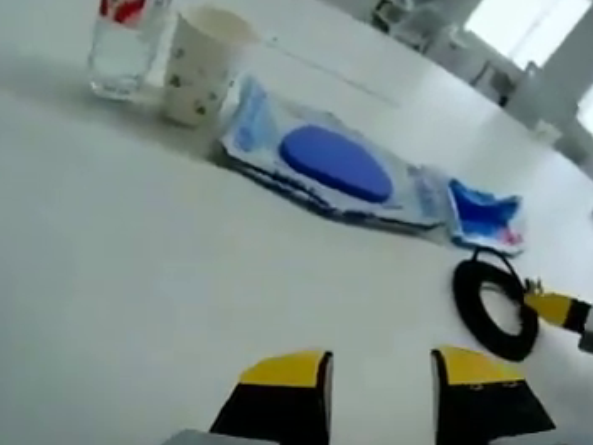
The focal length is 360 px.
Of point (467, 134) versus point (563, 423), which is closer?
point (563, 423)

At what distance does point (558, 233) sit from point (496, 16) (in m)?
3.951

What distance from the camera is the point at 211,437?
2.68 inches

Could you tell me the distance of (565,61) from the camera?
2183 millimetres

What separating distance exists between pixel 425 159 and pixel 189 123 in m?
0.308

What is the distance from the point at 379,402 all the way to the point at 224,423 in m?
0.137

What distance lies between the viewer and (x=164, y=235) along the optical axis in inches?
7.93

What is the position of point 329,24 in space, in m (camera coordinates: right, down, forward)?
(0.059, -0.458, 0.741)

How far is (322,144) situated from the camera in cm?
32.0

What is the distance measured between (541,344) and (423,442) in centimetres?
19.6

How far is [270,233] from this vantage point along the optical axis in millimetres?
240

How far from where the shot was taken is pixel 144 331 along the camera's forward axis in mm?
159

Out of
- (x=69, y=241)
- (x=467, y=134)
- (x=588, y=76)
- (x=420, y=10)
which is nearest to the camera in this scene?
(x=69, y=241)

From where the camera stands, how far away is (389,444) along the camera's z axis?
0.164 meters

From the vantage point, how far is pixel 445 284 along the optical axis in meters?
0.281

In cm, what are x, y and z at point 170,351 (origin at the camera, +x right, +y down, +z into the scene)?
(-6.3, 6.2, 15.8)

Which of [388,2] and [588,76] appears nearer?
[588,76]

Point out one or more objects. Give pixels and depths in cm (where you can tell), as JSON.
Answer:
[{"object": "white worktop", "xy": [16, 273]}, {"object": "cable coil", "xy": [487, 307]}, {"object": "patterned paper cup", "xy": [201, 68], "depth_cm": 23.3}, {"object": "water bottle", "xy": [133, 12]}]
